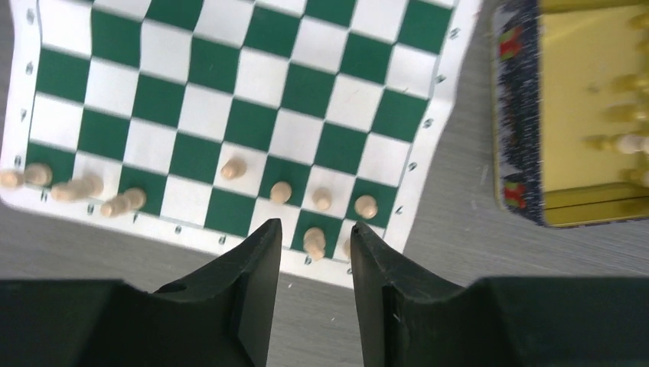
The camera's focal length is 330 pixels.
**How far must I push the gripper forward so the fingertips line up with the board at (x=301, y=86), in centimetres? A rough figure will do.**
about 14 cm

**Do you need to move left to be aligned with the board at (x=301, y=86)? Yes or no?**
yes

